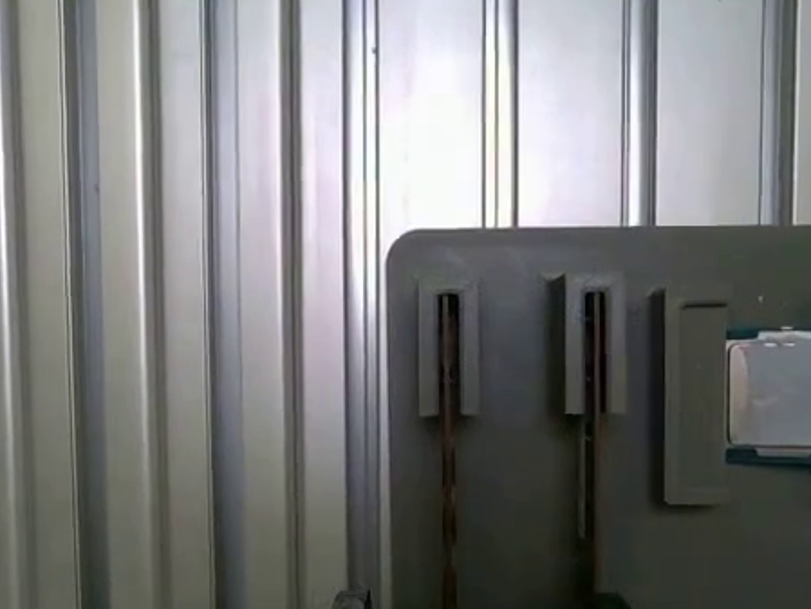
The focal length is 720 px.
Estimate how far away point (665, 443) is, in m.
0.188
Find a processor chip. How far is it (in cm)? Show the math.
Location: (792, 378)
Endpoints: (794, 329), (794, 463)
Span in the image = 463 − 329 = 134 px
Actual span ≈ 3.6 cm
Depth = focal length × actual span / span in the image = 720 × 3.6 / 134 = 19.3 cm
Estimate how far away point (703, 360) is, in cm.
18.8
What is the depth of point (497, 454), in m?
0.198
